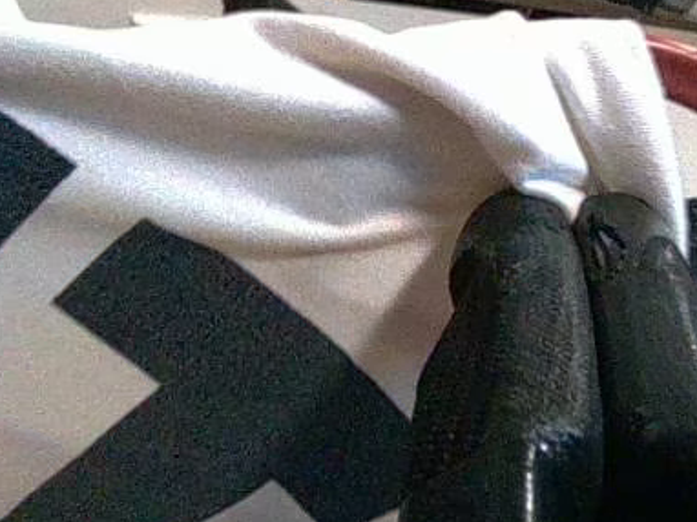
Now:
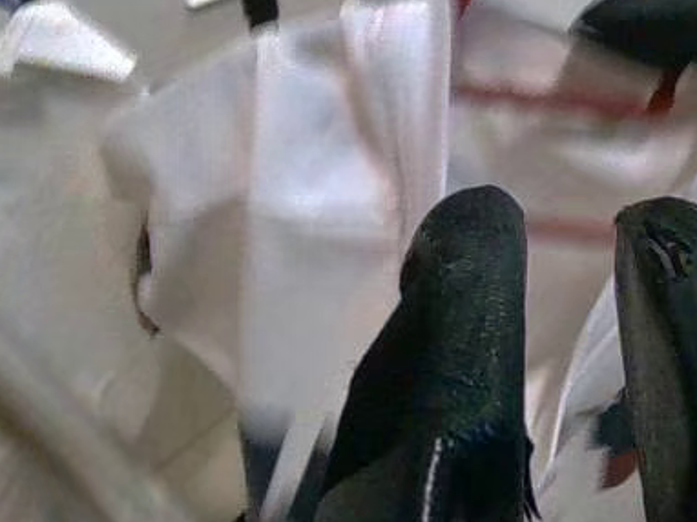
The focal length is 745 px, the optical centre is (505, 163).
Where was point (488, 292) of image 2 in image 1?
on the gripper
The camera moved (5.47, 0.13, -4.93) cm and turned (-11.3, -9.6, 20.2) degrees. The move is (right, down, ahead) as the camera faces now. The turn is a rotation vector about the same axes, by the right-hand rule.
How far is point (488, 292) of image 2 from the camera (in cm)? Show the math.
Same point in image 1: it moves with the camera, so can't triangulate
Depth by eye ~ 7.3 cm
